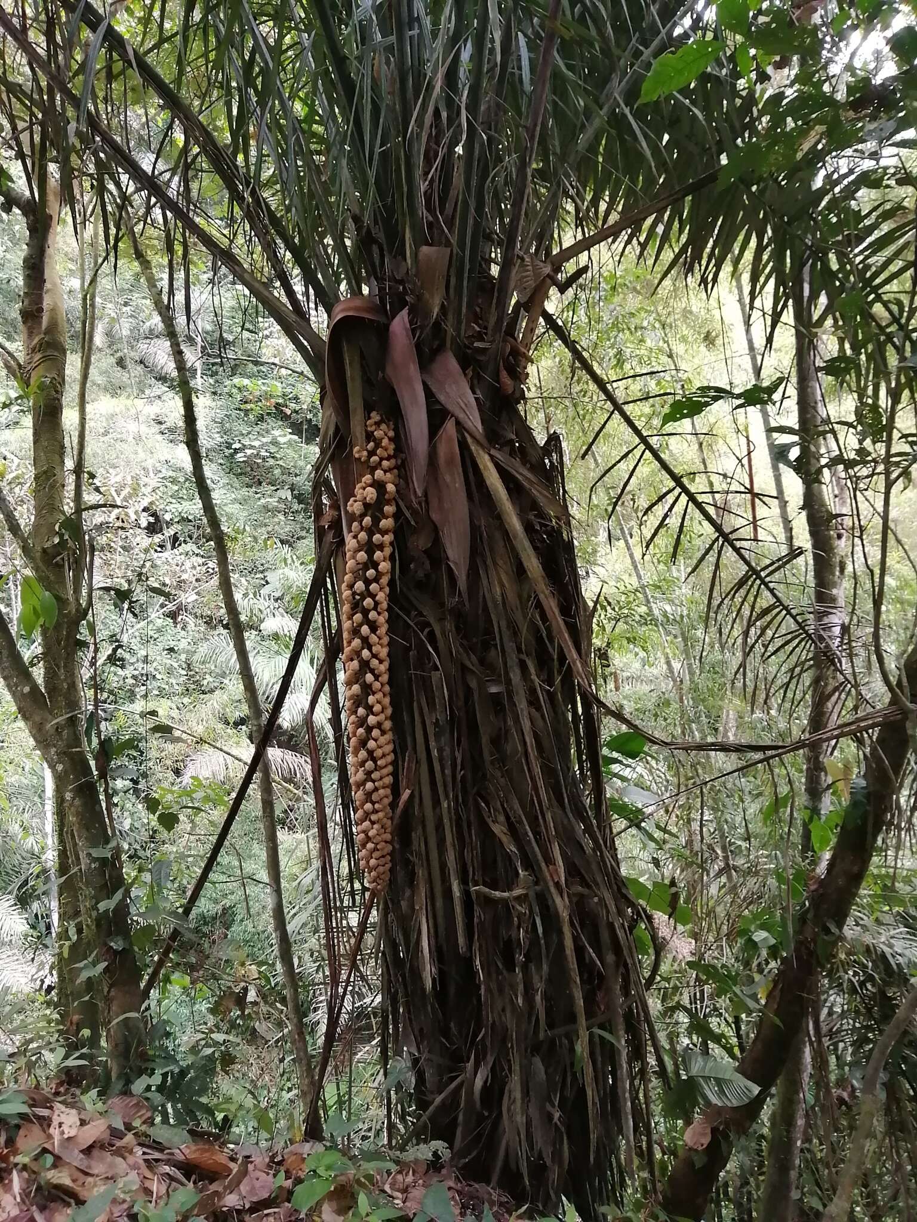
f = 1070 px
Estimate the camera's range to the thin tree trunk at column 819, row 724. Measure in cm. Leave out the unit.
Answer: 296
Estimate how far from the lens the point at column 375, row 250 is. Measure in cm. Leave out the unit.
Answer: 216
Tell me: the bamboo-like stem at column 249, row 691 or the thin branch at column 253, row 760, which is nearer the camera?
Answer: thin branch
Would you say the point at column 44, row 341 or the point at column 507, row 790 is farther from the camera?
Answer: point at column 44, row 341
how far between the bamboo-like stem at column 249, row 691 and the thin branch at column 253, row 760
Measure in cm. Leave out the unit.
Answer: 69
